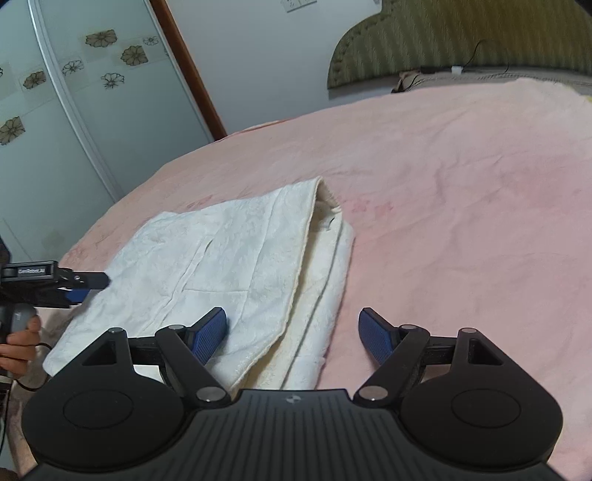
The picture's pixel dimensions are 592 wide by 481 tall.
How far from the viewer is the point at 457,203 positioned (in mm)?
193

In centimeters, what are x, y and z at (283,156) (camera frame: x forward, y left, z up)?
(44.7, 2.1, 15.6)

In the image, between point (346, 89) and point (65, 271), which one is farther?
point (346, 89)

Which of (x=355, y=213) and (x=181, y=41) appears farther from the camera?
(x=181, y=41)

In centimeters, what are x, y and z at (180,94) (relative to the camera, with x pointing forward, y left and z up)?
(134.8, 69.2, 92.4)

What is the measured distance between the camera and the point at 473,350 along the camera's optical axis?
0.074 m

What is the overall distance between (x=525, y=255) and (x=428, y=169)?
0.468ft

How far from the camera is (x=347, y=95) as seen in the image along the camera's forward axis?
1.257m

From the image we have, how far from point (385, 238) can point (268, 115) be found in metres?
1.521

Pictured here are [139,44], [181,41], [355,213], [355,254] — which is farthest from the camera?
[181,41]

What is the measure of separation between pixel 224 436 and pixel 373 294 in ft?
0.439

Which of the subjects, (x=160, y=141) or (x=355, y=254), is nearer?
(x=355, y=254)

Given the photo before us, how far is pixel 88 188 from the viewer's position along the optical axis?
851 mm

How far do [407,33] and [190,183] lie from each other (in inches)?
46.78

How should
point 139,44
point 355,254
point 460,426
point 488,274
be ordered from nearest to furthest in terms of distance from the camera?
point 460,426 → point 488,274 → point 355,254 → point 139,44

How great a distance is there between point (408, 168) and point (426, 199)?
0.221ft

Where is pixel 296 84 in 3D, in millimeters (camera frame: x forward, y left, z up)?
(1300, 0, 887)

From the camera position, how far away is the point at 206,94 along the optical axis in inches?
57.38

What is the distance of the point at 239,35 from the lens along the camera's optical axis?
3.830 feet

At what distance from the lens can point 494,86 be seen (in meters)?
0.419

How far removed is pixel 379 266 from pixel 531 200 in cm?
14.7

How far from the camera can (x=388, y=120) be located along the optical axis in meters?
0.411

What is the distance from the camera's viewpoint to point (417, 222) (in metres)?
0.195
